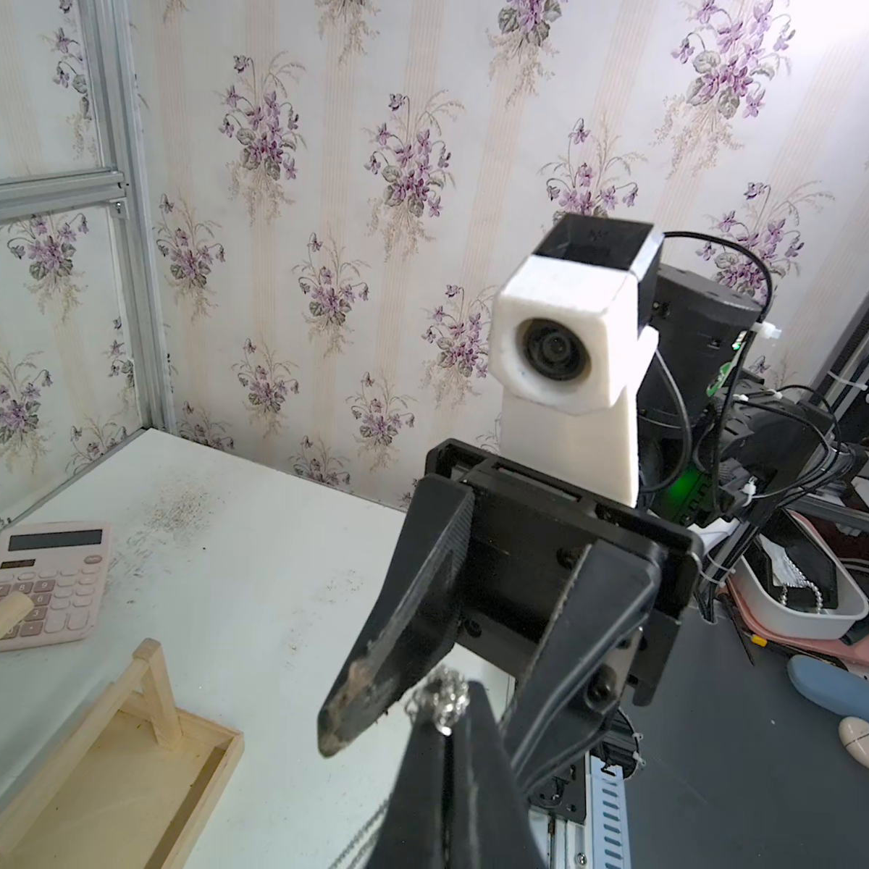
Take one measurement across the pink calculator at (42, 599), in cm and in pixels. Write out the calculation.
True size ≈ 14.8 cm
Opposite edges: (42, 523), (42, 644)
Apparent size = 644 - 523 = 121 px
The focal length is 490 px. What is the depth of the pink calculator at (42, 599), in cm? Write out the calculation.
Depth = focal length * true size / apparent size = 490 * 14.8 / 121 = 59.9 cm
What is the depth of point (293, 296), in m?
0.77
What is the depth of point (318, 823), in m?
0.48
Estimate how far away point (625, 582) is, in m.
0.14
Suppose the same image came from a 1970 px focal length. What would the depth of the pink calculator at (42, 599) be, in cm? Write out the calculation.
Depth = focal length * true size / apparent size = 1970 * 14.8 / 121 = 241.0 cm
